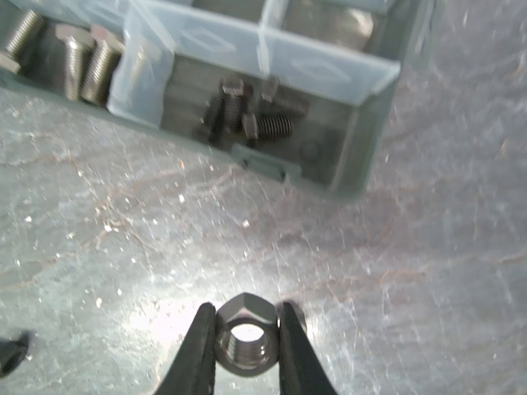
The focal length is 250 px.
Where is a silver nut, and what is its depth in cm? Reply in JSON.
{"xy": [247, 357], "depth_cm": 6.8}
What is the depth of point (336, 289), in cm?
17.3
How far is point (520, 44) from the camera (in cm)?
16.7
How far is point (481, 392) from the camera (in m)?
0.16
